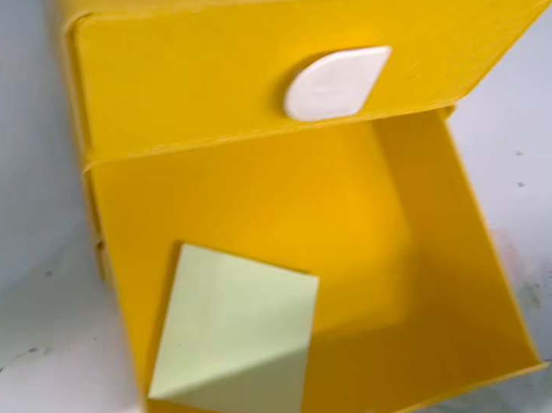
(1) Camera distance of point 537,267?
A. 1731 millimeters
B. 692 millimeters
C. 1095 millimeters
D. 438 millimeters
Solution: D.
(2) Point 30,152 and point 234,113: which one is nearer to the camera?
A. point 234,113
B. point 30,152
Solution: A.
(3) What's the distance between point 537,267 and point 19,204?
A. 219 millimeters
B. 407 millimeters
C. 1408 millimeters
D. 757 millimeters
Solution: B.
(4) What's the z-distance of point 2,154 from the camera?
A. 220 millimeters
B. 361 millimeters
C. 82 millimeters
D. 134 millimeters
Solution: B.
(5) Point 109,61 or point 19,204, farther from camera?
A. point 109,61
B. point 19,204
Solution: B.
